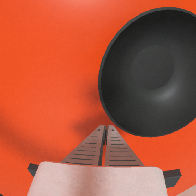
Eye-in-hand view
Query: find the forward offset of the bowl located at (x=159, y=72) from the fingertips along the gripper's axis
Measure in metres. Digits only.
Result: 0.106
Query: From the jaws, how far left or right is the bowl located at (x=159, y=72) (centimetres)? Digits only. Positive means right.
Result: 7.3
